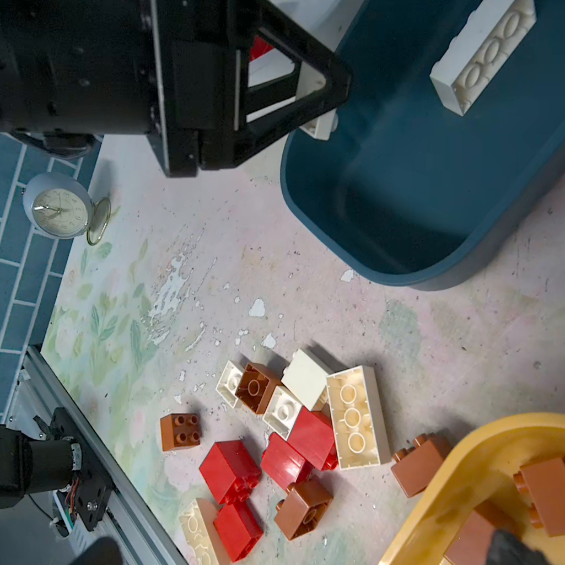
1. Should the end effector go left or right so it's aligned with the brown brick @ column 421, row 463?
Right
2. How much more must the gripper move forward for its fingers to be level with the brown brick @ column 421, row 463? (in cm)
10.3 cm
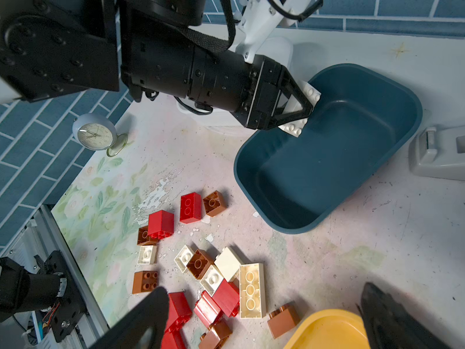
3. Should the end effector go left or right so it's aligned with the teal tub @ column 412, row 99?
Right
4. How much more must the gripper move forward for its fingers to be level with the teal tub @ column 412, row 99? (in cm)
19.9 cm
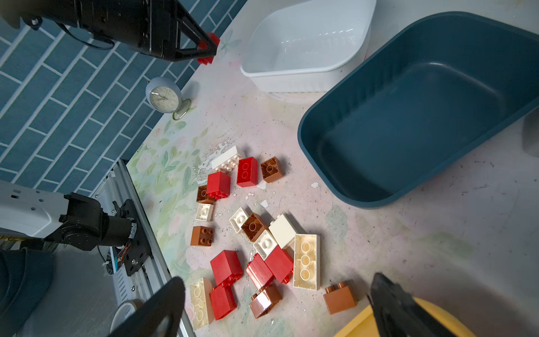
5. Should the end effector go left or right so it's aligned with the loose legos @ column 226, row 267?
Left
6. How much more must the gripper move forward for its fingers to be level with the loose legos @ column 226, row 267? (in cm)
14.1 cm
